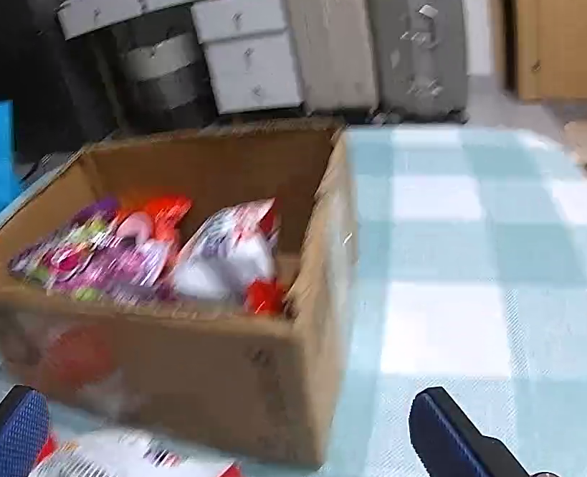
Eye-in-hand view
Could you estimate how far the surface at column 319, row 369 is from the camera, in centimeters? 17.4 centimetres
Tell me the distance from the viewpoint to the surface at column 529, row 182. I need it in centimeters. 40.2 centimetres
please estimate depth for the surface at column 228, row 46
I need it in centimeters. 181.7 centimetres
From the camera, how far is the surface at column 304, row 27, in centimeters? 170.9 centimetres
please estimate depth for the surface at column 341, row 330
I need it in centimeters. 23.3 centimetres
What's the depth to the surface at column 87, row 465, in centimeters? 15.6 centimetres
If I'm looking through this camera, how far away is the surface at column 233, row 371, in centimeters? 16.0 centimetres
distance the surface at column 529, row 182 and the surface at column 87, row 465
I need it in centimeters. 44.0 centimetres
